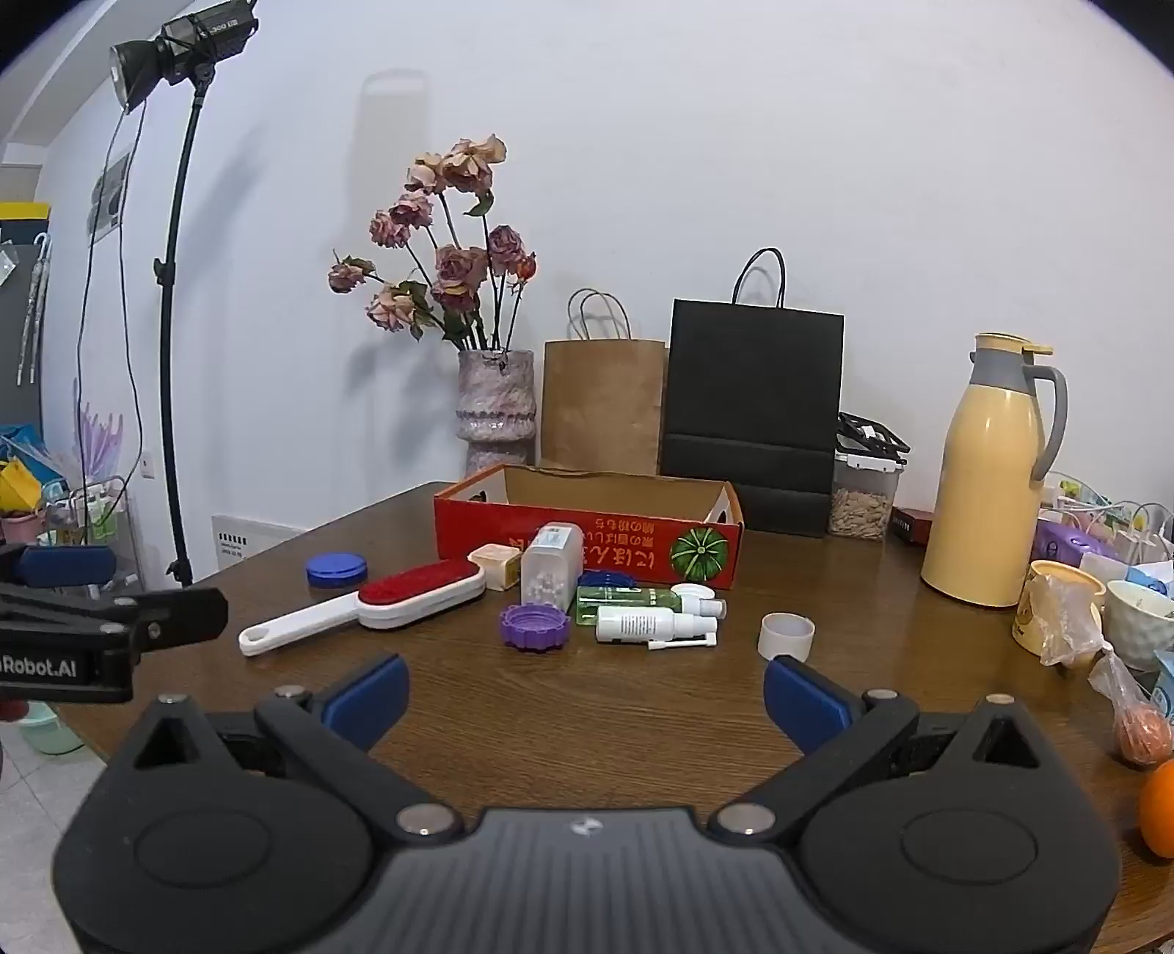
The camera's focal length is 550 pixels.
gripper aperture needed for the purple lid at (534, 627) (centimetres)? I'd put it at 5.3 cm.
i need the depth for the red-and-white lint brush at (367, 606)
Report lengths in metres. It's 0.415 m away.
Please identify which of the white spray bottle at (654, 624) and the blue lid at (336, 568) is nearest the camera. Closer: the white spray bottle
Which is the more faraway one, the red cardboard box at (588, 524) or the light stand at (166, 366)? It would be the light stand.
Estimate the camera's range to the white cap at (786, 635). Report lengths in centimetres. Somewhere near 39.9 cm.
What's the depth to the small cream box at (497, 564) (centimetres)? Somewhere near 51.7 cm.
